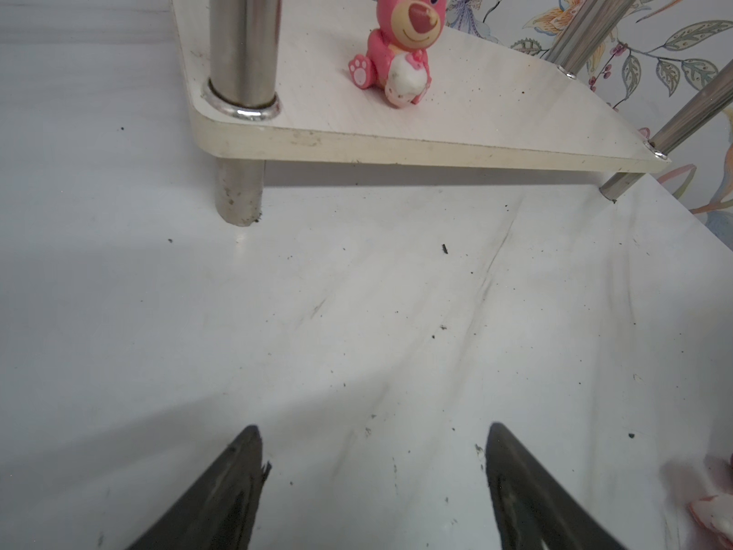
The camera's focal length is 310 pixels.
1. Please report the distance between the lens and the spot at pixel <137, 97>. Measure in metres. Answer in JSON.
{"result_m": 0.203}
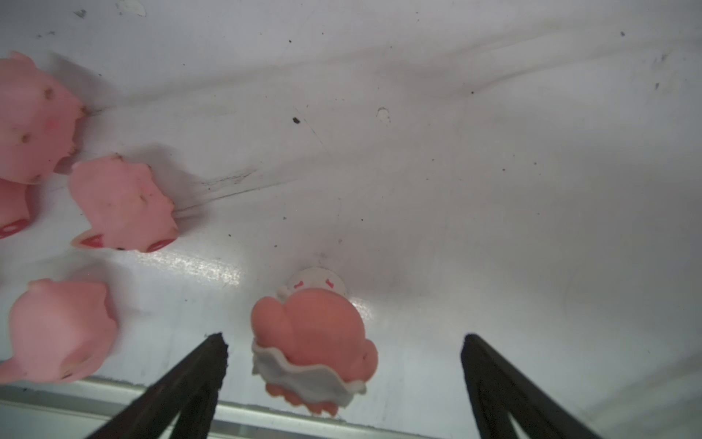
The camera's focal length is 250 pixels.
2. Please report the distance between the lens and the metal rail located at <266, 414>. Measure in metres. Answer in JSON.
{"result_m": 0.146}
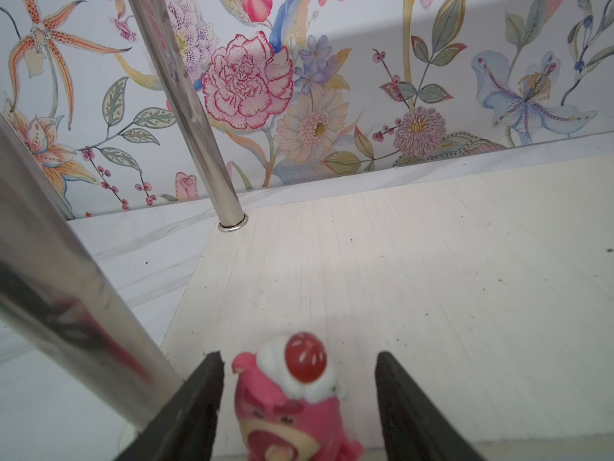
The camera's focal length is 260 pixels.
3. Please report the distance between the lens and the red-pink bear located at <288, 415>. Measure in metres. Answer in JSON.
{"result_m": 0.083}
